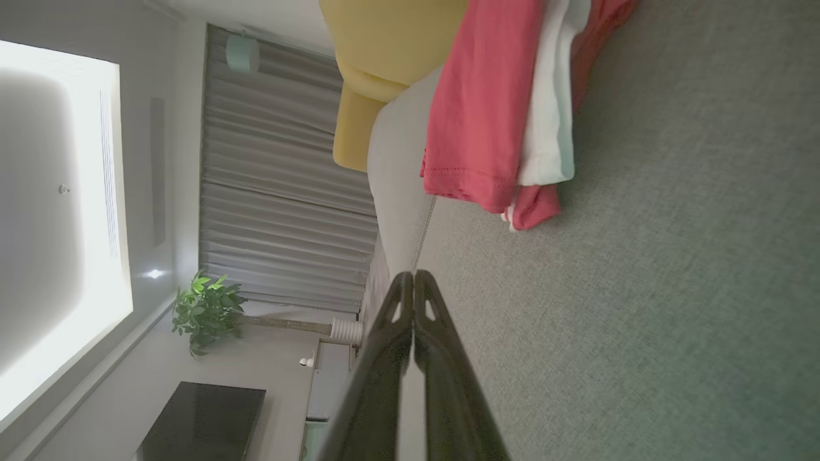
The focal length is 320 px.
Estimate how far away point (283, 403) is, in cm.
281.9
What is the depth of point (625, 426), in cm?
12.6
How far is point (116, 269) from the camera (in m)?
2.802
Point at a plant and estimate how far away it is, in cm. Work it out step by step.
Pixel: (206, 308)
Opposite edges: (172, 328), (238, 294)
Span in pixels = sqrt((238 - 172)^2 + (328 - 294)^2) = 74 px
Physical span: about 74.9 cm
Distance = focal length * physical span / span in pixels = 320 * 74.9 / 74 = 323.9 cm
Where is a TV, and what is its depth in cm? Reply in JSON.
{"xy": [203, 426], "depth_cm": 238.7}
